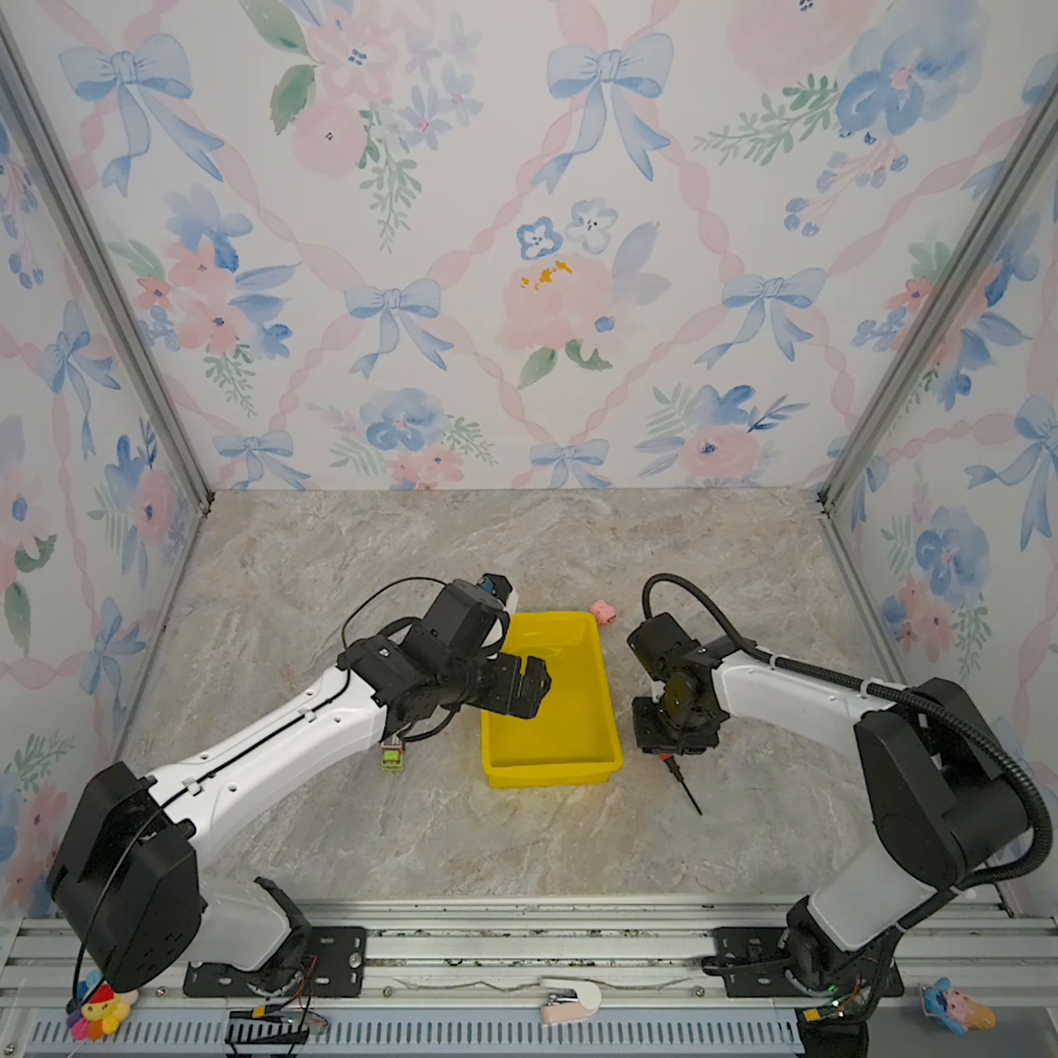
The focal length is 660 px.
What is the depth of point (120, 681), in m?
1.00
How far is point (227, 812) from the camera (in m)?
0.44
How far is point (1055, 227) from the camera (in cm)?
78.4
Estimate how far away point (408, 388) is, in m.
1.09
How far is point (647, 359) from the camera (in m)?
1.05
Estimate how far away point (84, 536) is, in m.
0.90
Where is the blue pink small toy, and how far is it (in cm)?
(940, 1000), 70.6 cm
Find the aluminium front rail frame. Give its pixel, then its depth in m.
(502, 972), 0.759 m
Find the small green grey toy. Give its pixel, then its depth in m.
(393, 748), 0.889 m
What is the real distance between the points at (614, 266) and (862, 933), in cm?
84.6
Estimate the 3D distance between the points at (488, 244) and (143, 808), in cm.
80.1
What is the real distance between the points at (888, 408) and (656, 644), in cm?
64.0
